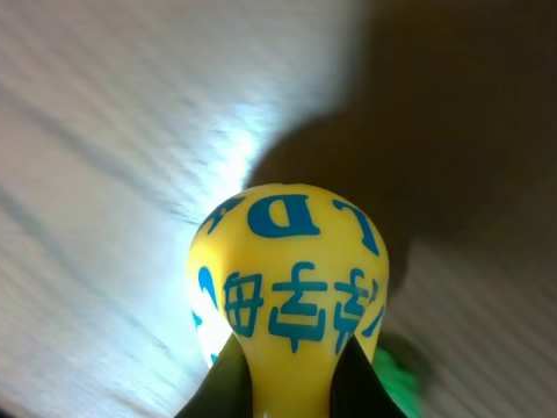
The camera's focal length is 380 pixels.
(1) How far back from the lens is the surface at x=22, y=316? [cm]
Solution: It's 18.1 centimetres away.
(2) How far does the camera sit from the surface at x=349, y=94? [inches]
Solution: Its depth is about 4.2 inches.
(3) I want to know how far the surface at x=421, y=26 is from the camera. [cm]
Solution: Somewhere near 9.6 centimetres.
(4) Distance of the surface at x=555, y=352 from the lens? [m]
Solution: Looks like 0.130 metres.
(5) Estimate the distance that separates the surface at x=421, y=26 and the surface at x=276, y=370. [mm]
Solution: Around 89 millimetres.
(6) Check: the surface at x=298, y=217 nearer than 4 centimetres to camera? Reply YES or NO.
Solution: NO
